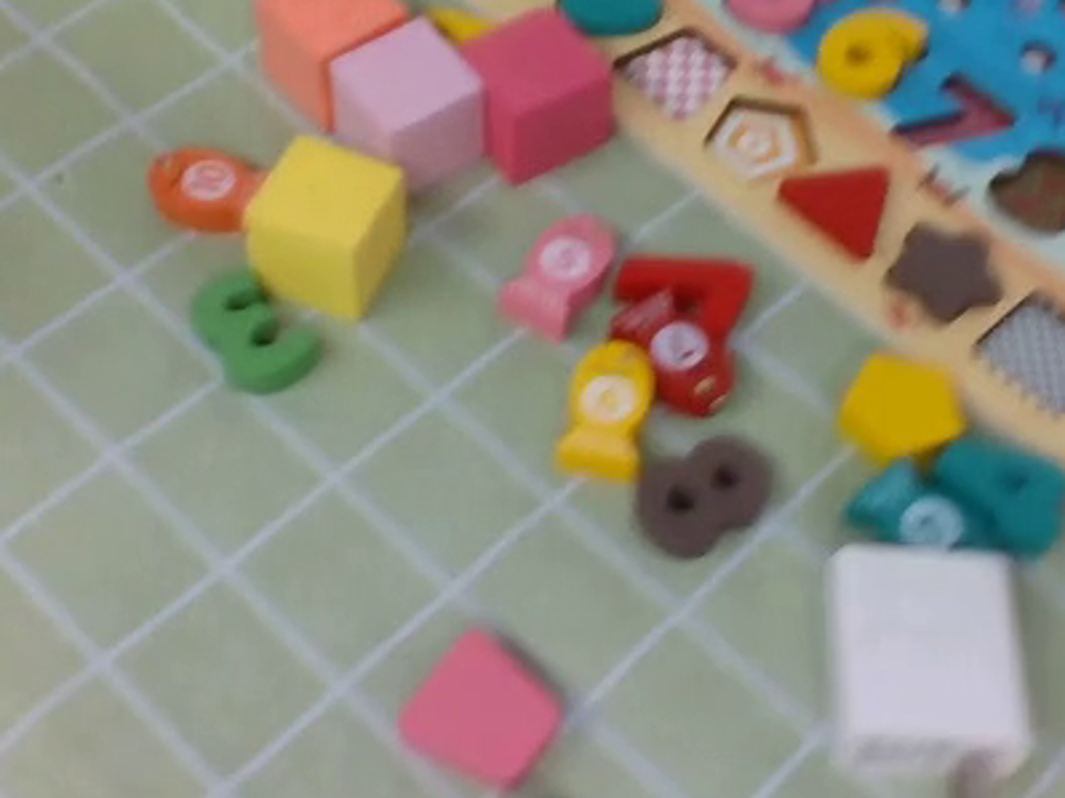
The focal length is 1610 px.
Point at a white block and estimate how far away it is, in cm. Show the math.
Pixel: (927, 663)
Edges: (930, 551), (930, 772)
Size in the image = 772 - 551 = 221 px
Real size ≈ 5.6 cm
Distance from the camera = focal length · real size / size in the image = 1610 · 5.6 / 221 = 40.8 cm
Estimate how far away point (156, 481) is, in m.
0.449
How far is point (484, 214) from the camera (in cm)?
50.4
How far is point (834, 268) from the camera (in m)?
0.499
